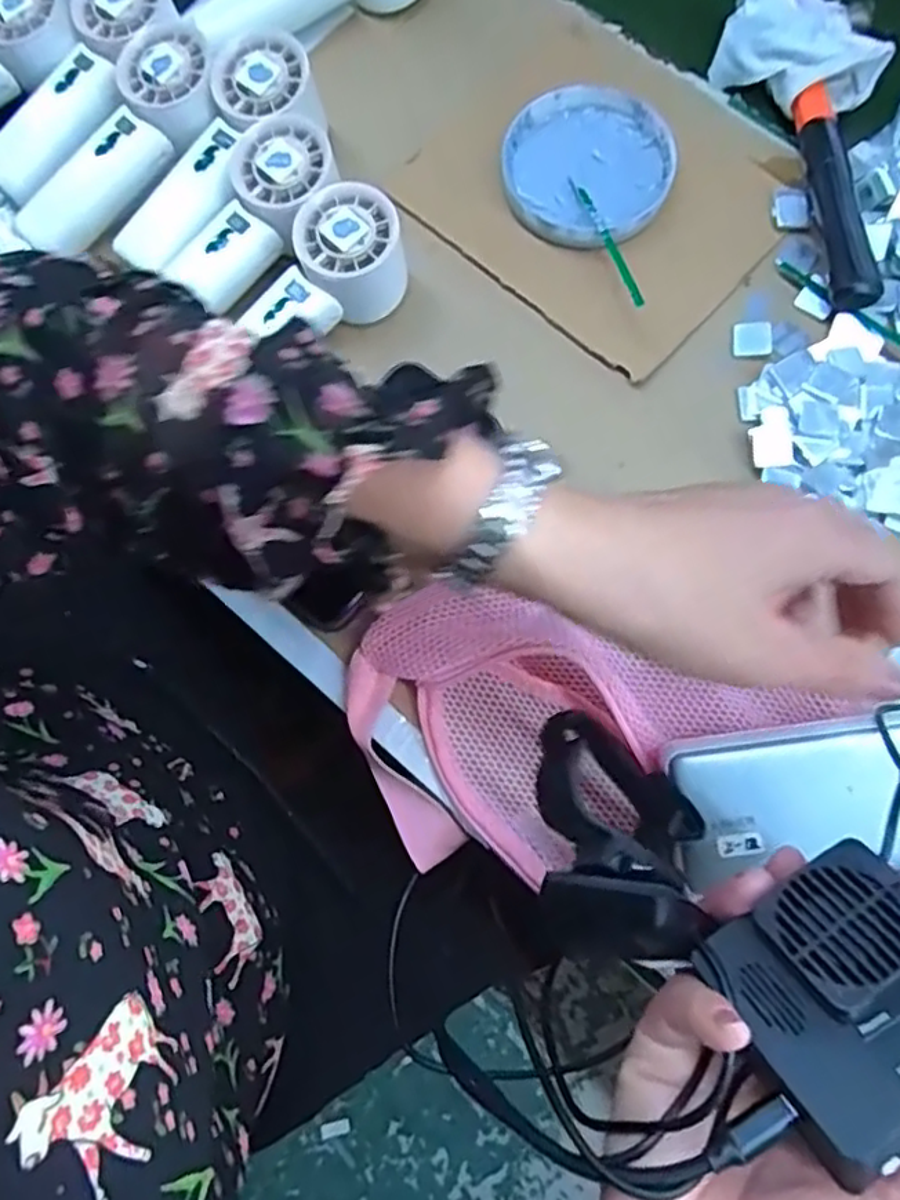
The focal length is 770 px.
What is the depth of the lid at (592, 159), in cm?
47.0
